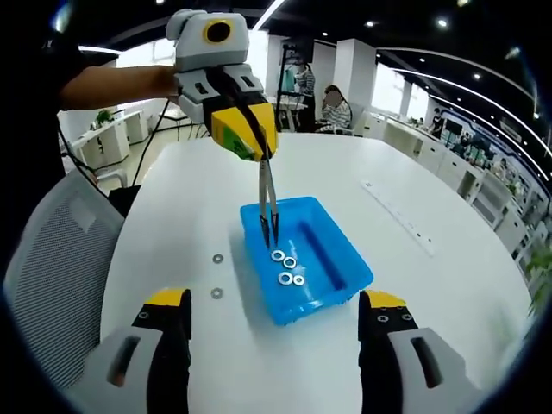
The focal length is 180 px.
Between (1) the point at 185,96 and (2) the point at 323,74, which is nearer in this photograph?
(1) the point at 185,96

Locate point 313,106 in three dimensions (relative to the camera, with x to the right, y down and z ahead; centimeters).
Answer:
(46.1, -132.8, 201.7)

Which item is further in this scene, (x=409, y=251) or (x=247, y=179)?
(x=247, y=179)

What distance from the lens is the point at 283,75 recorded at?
58.22 inches

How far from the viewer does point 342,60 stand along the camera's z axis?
2853 millimetres

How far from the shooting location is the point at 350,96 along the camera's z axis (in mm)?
3244

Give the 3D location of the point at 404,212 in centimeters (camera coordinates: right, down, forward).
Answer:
(31.2, 0.4, 37.1)

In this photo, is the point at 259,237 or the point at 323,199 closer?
the point at 259,237

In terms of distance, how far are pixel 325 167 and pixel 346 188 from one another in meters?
0.115

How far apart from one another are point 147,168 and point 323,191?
8.224 feet

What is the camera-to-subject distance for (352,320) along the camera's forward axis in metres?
0.183

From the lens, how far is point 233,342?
15.7 cm

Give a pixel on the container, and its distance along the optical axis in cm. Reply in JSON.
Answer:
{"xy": [341, 247], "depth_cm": 22.7}

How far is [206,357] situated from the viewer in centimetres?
13.7

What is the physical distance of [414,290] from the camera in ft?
0.685

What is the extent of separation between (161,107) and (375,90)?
5.316 metres

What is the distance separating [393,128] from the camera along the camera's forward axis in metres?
2.269

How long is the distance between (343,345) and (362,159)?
2.034 feet

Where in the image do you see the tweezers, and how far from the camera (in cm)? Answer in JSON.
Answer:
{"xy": [263, 191], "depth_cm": 13.7}
